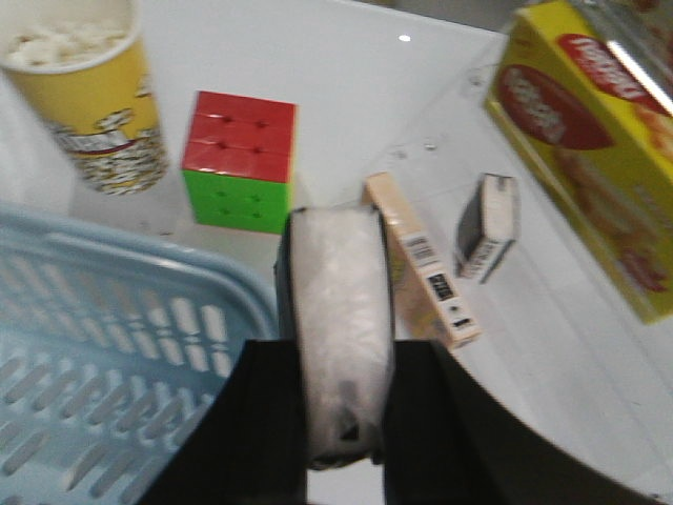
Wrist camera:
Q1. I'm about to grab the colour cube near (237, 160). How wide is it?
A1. Approx. 9 cm.

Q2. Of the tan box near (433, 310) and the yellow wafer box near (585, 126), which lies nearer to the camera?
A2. The yellow wafer box.

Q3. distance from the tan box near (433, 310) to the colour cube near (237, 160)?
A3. Approx. 20 cm.

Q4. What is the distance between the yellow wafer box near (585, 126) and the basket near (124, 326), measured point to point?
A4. Approx. 32 cm.

